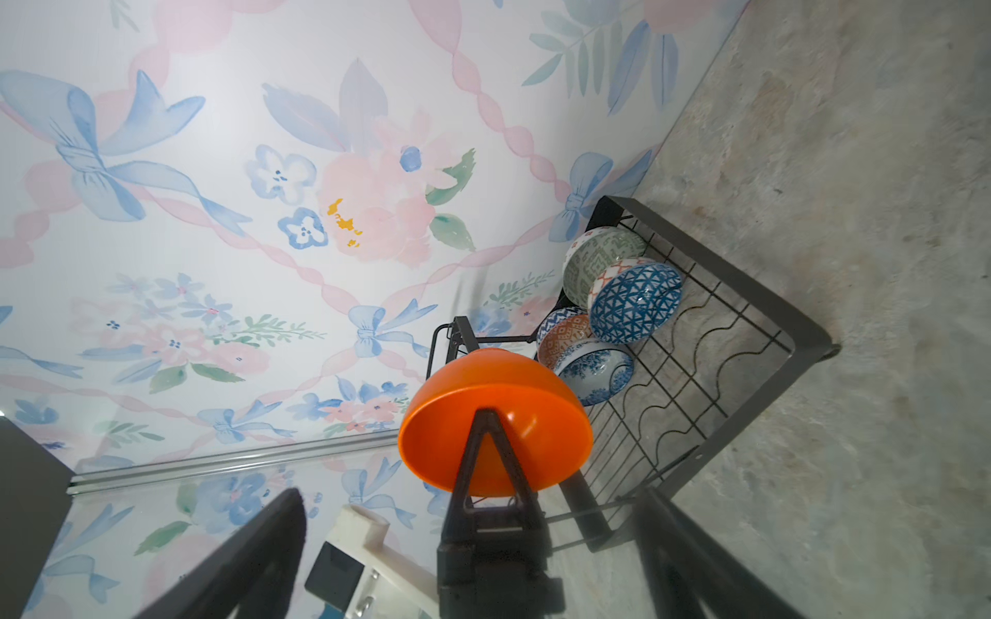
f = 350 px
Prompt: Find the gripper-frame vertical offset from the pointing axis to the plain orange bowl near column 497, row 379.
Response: Down by 21 mm.

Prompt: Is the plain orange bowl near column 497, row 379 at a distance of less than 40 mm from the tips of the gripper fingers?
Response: No.

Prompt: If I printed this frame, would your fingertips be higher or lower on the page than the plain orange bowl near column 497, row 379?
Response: Lower.

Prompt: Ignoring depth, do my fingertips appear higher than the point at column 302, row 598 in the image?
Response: Yes.

